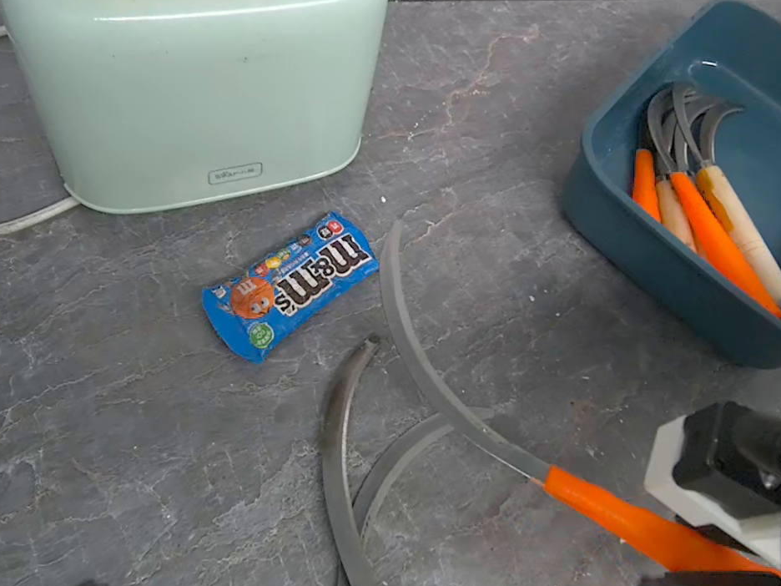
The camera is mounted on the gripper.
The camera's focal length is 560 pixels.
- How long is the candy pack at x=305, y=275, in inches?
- 5.0 in.
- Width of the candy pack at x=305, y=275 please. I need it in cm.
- 5.2 cm.
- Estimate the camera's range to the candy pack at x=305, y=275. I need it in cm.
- 40.2 cm.
